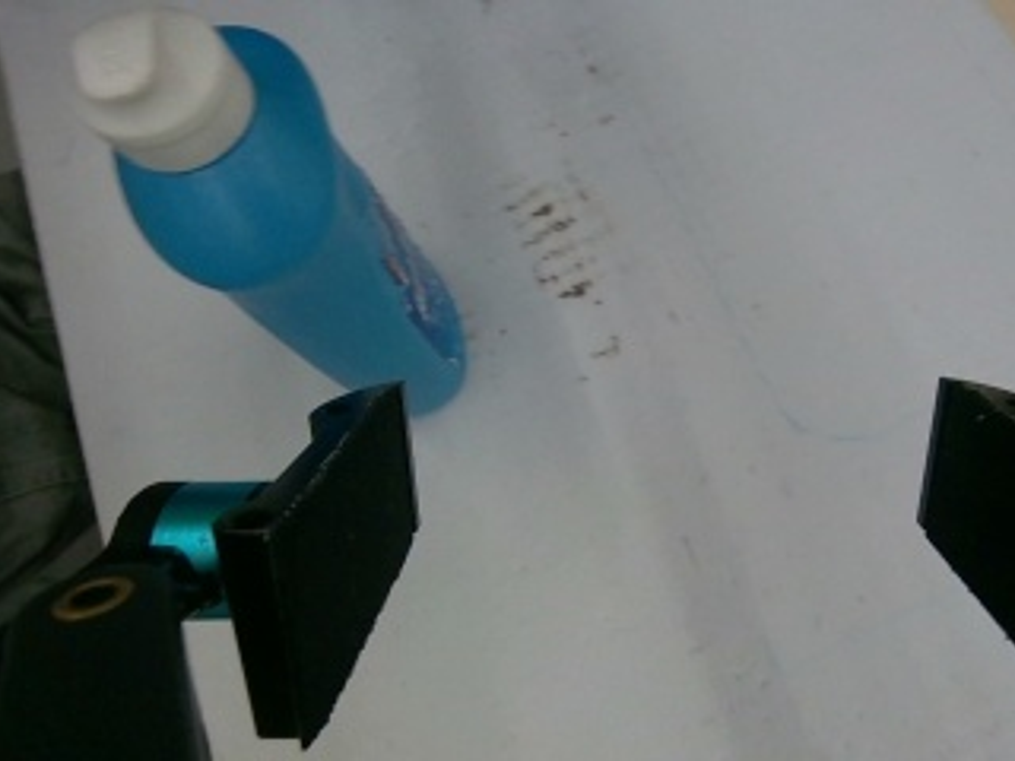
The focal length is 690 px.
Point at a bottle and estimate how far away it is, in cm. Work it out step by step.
Location: (268, 220)
Endpoints: (179, 272), (350, 161)
Apparent span = sqrt((350 - 179)**2 + (272 - 161)**2) = 204 px
True span ~ 4.9 cm
Depth = focal length * true span / apparent span = 690 * 4.9 / 204 = 16.6 cm
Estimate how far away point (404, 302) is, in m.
0.229
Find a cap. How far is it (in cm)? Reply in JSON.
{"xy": [163, 84], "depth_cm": 13.7}
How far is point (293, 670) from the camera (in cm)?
6.6
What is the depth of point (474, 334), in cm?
32.4
